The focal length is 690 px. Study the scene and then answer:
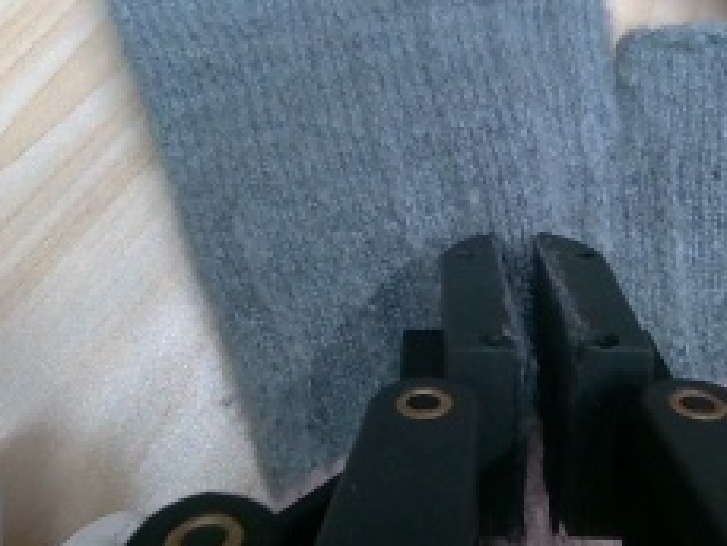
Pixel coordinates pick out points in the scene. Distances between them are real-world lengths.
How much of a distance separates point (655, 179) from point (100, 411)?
9.5cm

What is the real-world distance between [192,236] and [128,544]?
0.062 m

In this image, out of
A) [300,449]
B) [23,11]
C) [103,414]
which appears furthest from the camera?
[23,11]

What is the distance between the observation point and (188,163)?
0.108 metres

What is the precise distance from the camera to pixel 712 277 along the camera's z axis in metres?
0.096

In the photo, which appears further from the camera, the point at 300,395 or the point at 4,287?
the point at 4,287

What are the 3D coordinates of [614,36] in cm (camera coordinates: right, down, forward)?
(4.6, -4.3, 12.0)

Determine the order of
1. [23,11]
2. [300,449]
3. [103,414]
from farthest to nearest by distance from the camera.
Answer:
1. [23,11]
2. [103,414]
3. [300,449]

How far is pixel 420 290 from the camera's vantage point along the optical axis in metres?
0.099

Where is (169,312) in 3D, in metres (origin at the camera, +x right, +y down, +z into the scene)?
(-0.032, 0.006, 0.120)

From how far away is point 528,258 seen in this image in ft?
0.327

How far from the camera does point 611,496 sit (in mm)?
76

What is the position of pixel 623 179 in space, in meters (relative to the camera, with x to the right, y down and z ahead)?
(0.041, -0.015, 0.103)

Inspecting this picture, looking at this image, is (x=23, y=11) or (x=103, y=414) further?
(x=23, y=11)

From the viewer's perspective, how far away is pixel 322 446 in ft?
0.311

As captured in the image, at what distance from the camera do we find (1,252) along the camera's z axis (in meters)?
0.125

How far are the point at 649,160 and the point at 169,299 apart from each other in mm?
82

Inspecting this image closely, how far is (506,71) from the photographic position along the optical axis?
108 millimetres

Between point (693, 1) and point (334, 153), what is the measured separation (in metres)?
0.087

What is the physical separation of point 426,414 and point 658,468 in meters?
0.023

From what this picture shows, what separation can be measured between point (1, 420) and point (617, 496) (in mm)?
94

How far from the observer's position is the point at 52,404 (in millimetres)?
117
